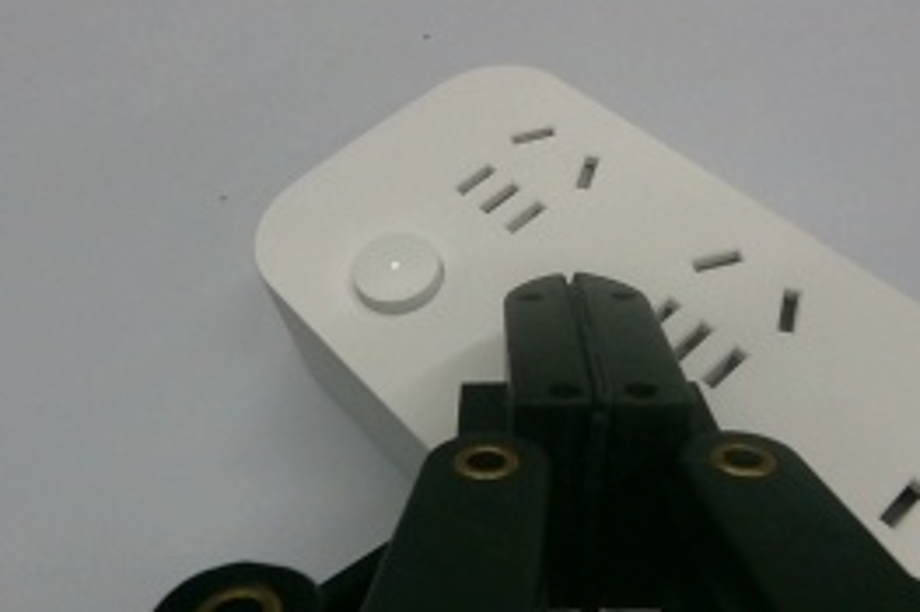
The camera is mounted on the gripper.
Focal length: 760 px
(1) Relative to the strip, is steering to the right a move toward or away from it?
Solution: toward
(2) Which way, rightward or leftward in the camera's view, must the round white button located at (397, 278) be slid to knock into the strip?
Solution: rightward
